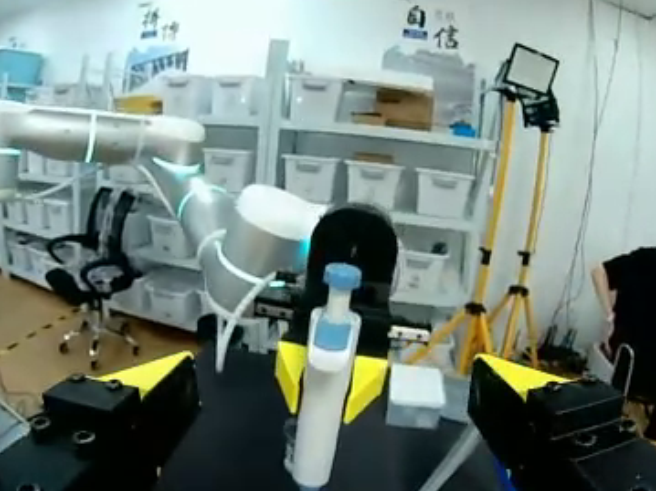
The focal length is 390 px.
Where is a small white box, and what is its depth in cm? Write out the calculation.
Pixel: (311, 176)
Edges: (286, 177), (333, 181)
Size in the image = √((333 - 286)² + (181 - 177)²) = 47 px
Physical size ≈ 24.5 cm
Depth = focal length · physical size / size in the image = 390 · 24.5 / 47 = 203.3 cm
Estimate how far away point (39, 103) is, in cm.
212.6
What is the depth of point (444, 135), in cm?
182.0
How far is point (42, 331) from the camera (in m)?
1.926
